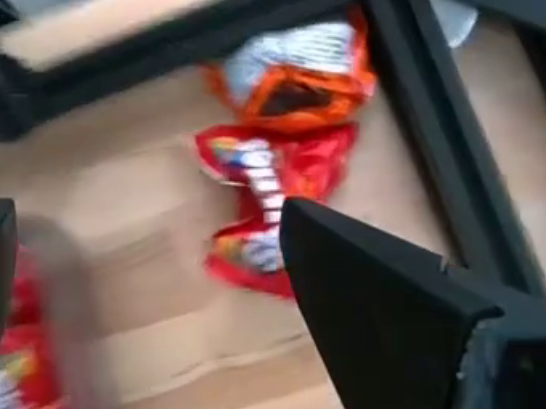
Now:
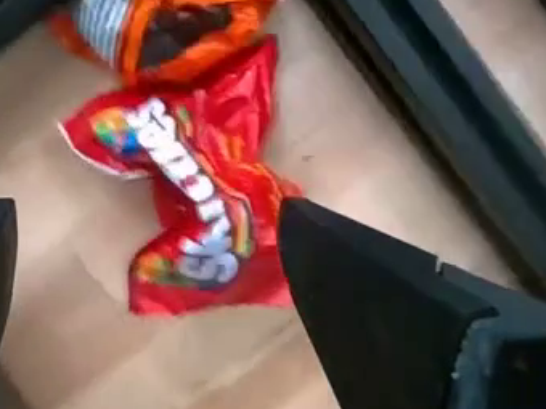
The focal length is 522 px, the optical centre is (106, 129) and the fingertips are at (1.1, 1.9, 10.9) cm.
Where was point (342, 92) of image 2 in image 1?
[399, 180]
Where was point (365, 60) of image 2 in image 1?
[421, 162]
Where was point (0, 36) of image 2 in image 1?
[166, 67]
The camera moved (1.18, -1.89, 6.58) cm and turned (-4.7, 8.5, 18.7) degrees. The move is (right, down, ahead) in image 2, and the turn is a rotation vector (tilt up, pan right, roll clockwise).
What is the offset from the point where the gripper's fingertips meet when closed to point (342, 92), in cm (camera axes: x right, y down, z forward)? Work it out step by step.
Match in image 1: (399, 180)
Lens distortion: small
With the camera's turn undone = (399, 180) rotated by (4.7, -8.5, -18.7) degrees = (300, 58)
Shift in x = 300 - 342 = -42 px
Pixels from centre = 300 - 106 = 194 px
Depth = (focal length × move right - pixels from centre × move ahead) / shift = (522 × 1.18 - 194 × 6.58) / (-42) = (615.96 - 1276.52) / (-42) = -660.56 / (-42) = 15.7 cm
Right of the camera = (x - centre x) × depth / focal length = (342 - 106) × 15.7 / 522 = 7.1 cm
Down from the camera = (y - centre y) × depth / focal length = (92 - 129) × 15.7 / 522 = -1.1 cm
Offset = (right, down, depth) - fingertips = (7.1, -1.1, 15.7) - (1.1, 1.9, 10.9) = (6.0, -3.0, 4.8) cm
Between the fingers? no
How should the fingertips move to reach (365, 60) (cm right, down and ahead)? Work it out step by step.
Match in image 1: (421, 162)
Lens distortion: small
With the camera's turn undone = (421, 162) rotated by (4.7, -8.5, -18.7) degrees = (314, 35)
Shift in x = 314 - 365 = -51 px
Pixels from centre = 314 - 106 = 208 px
Depth = (focal length × move right - pixels from centre × move ahead) / shift = (522 × 1.18 - 208 × 6.58) / (-51) = (615.96 - 1368.64) / (-51) = -752.68 / (-51) = 14.8 cm
Right of the camera = (x - centre x) × depth / focal length = (365 - 106) × 14.8 / 522 = 7.3 cm
Down from the camera = (y - centre y) × depth / focal length = (60 - 129) × 14.8 / 522 = -2.0 cm
Offset = (right, down, depth) - fingertips = (7.3, -2.0, 14.8) - (1.1, 1.9, 10.9) = (6.2, -3.9, 3.9) cm
Between the fingers? no
